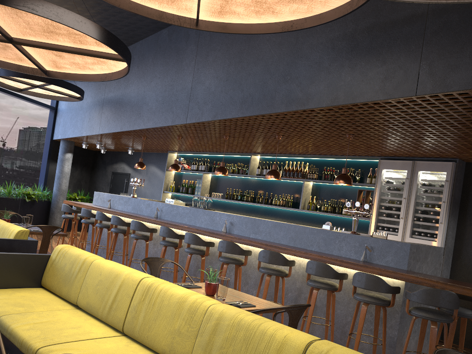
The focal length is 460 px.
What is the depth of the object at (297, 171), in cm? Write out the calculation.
Edge pixels: (298, 161), (296, 178)
True size ~ 32.1 cm
Size in the image = sqrt((298 - 296)**2 + (178 - 161)**2) = 17 px
Depth = focal length * true size / size in the image = 460 * 32.1 / 17 = 868.6 cm
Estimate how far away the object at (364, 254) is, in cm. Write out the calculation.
Edge pixels: (367, 245), (362, 261)
True size ~ 19.8 cm
Size in the image = sqrt((367 - 362)**2 + (261 - 245)**2) = 17 px
Depth = focal length * true size / size in the image = 460 * 19.8 / 17 = 535.8 cm
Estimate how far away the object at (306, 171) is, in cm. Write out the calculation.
Edge pixels: (307, 162), (305, 179)
True size ~ 31.7 cm
Size in the image = sqrt((307 - 305)**2 + (179 - 162)**2) = 17 px
Depth = focal length * true size / size in the image = 460 * 31.7 / 17 = 857.8 cm
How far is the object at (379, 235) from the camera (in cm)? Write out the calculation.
Edge pixels: (372, 233), (387, 235)
True size ~ 19.3 cm
Size in the image = sqrt((387 - 372)**2 + (235 - 233)**2) = 15 px
Depth = focal length * true size / size in the image = 460 * 19.3 / 15 = 591.9 cm
